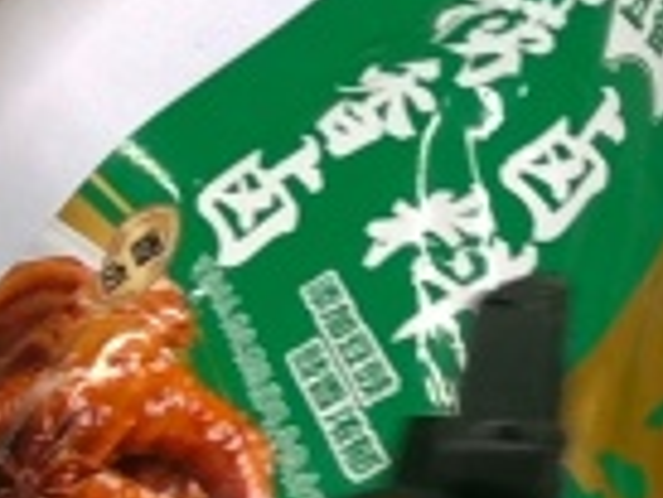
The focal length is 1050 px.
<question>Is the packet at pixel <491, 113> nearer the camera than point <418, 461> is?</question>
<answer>No.</answer>
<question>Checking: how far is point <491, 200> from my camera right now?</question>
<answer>Approximately 172 mm.</answer>
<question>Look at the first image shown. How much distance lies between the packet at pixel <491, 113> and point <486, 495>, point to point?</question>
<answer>Approximately 112 mm.</answer>
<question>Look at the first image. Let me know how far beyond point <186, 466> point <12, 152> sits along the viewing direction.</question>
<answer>Approximately 88 mm.</answer>
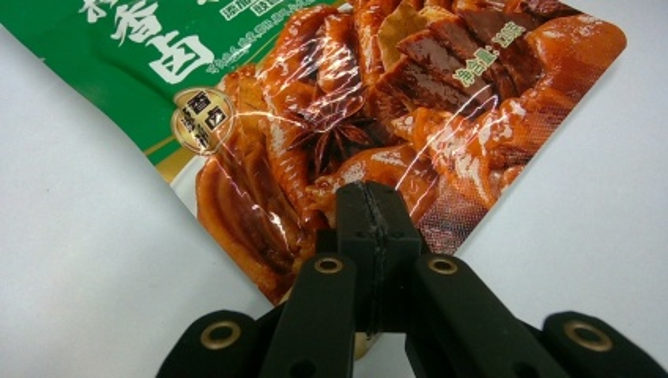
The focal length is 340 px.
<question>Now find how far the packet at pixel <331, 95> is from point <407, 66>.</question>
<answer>Approximately 30 mm.</answer>
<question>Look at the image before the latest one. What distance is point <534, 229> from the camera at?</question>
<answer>Approximately 166 mm.</answer>
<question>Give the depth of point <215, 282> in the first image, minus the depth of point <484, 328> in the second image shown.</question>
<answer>140 mm.</answer>
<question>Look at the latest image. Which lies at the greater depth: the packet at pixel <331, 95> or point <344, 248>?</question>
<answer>The packet at pixel <331, 95>.</answer>
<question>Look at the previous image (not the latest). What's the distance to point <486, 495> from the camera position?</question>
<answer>Approximately 75 mm.</answer>
